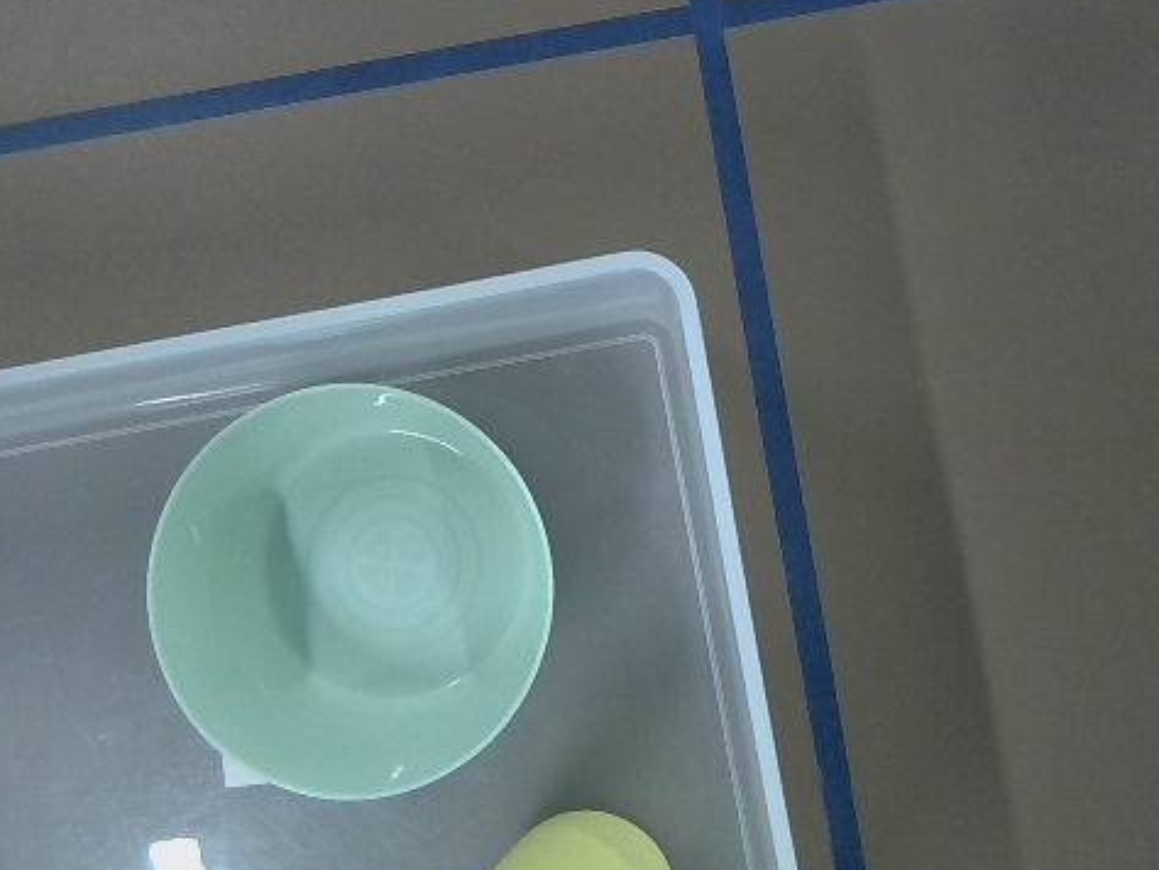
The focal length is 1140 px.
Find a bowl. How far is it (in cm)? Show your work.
Location: (350, 587)
Edge pixels: (350, 384), (350, 800)
Apparent size = 800 - 384 = 416 px
True size ~ 12.5 cm
Distance = focal length * true size / apparent size = 1140 * 12.5 / 416 = 34.3 cm
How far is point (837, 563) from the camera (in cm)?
36.7
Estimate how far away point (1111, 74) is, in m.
0.371
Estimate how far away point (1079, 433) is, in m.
0.366
